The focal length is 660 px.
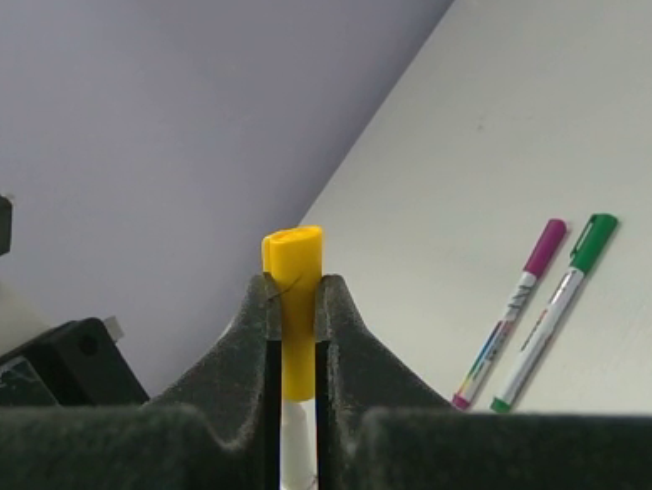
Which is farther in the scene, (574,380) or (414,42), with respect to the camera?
(414,42)

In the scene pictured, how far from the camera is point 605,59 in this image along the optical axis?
1.702 feet

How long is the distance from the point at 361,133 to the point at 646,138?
0.45 metres

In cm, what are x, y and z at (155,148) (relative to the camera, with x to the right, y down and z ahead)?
(-19.6, -11.0, 74.4)

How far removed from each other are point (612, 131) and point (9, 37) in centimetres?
58.7

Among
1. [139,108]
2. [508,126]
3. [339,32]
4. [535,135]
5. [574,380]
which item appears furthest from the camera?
[339,32]

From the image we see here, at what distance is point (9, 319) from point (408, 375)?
17.8 centimetres

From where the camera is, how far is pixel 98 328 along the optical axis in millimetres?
229

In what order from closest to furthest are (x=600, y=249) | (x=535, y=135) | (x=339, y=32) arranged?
(x=600, y=249)
(x=535, y=135)
(x=339, y=32)

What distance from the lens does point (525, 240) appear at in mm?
467

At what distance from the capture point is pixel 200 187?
2.530 ft

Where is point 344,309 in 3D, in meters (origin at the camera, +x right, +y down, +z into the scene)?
(0.003, 0.012, 0.120)

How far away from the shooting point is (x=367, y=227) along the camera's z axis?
2.148 ft

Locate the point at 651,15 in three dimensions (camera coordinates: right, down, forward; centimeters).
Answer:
(25.2, -17.7, 50.7)

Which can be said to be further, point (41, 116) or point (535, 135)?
point (41, 116)

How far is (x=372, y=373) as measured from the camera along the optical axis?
3.53 inches

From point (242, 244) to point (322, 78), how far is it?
22.7 cm

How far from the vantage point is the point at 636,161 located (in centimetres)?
43.0

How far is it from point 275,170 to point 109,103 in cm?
20.8

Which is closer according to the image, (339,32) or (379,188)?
(379,188)

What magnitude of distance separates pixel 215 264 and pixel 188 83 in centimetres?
21.6

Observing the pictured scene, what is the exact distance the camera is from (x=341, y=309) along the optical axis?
119 mm

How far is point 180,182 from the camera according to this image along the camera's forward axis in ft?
2.50
